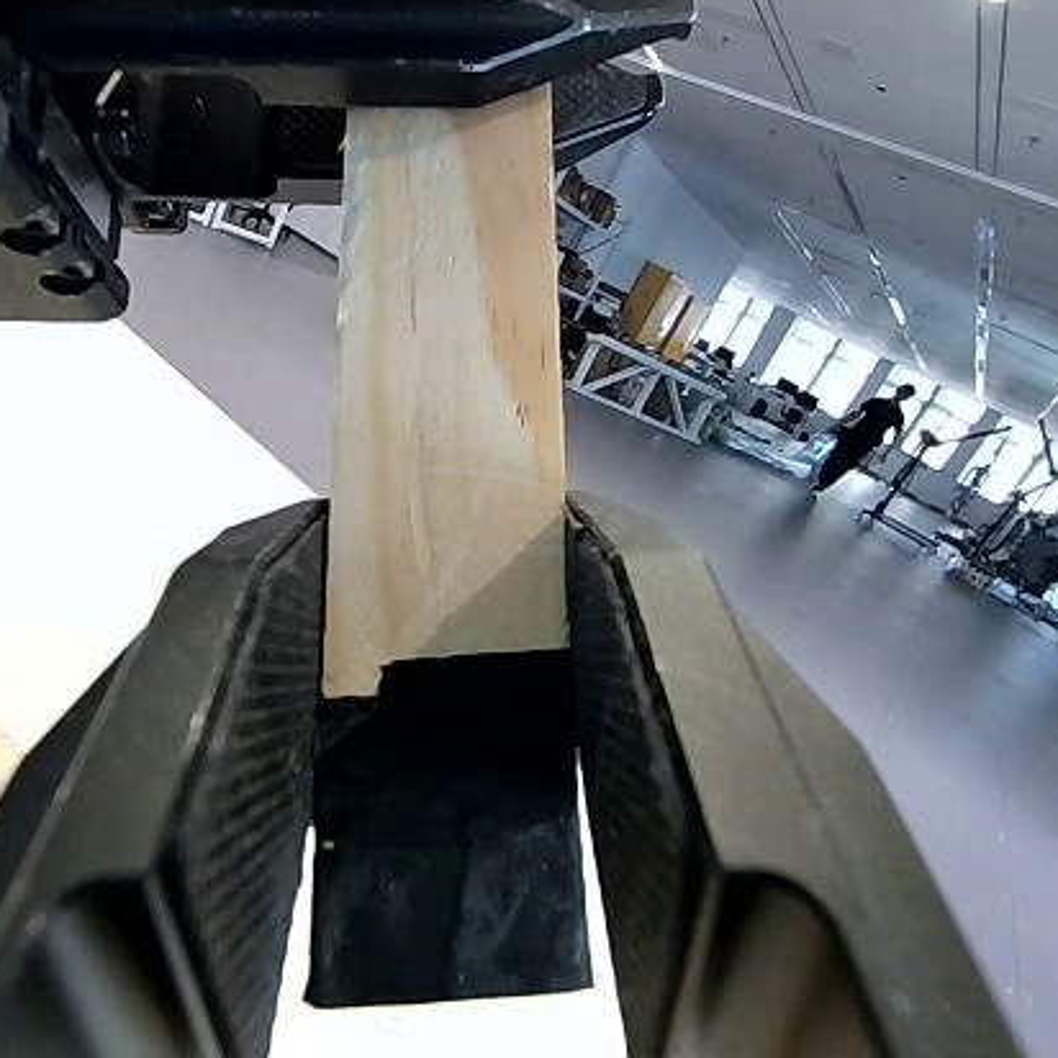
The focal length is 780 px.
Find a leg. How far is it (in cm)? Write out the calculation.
Position in the image: (448, 368)
Endpoints: (337, 390), (561, 390)
Apparent size = 561 - 337 = 224 px
True size ≈ 2.9 cm
Depth = focal length × true size / apparent size = 780 × 2.9 / 224 = 10.1 cm
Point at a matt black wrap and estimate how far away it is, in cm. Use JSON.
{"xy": [442, 815], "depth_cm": 9.1}
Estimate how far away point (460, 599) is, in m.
0.095
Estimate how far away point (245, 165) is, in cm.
13.6
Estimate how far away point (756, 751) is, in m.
0.058
